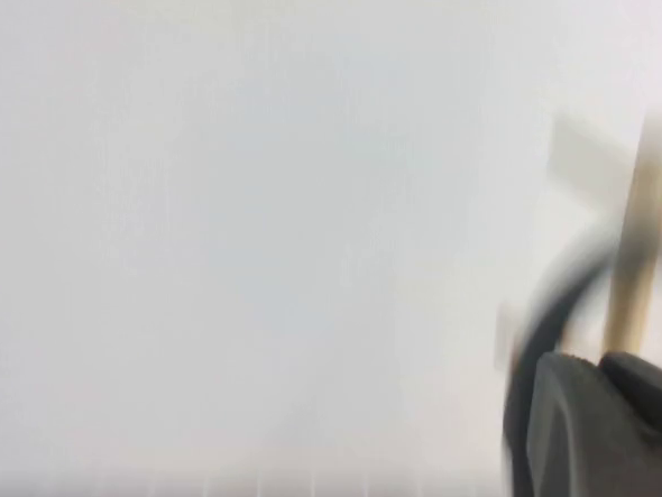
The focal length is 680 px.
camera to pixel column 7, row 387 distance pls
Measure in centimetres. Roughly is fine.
Depth: 64 centimetres.
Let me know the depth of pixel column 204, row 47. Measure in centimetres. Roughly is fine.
About 55 centimetres from the camera.
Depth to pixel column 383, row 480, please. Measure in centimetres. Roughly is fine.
It's roughly 69 centimetres from the lens.
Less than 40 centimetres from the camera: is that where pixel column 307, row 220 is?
no
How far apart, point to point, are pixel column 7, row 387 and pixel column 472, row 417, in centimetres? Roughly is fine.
I'd say 44 centimetres.
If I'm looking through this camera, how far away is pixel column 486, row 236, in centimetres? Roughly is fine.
Its depth is about 62 centimetres.
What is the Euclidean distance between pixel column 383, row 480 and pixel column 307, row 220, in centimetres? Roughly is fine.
Around 28 centimetres, point to point.
